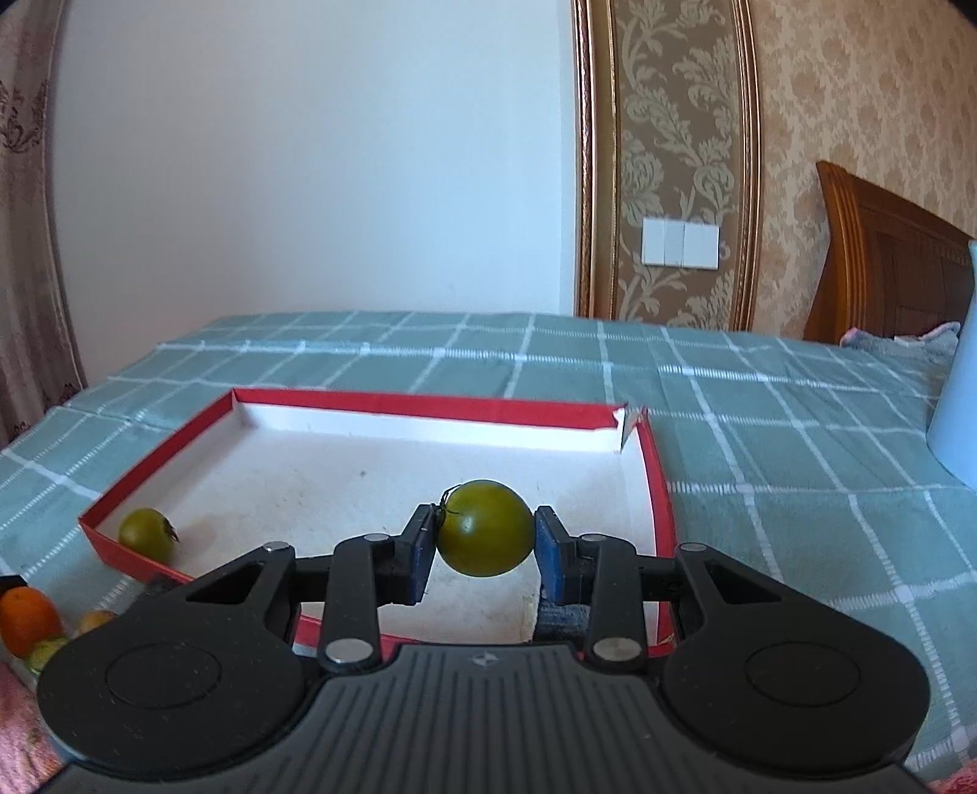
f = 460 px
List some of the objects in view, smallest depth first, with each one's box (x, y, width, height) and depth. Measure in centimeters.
1. white box with red rim: [79, 388, 596, 266], 29.4 cm
2. white light switch: [682, 222, 38, 48], 78.9 cm

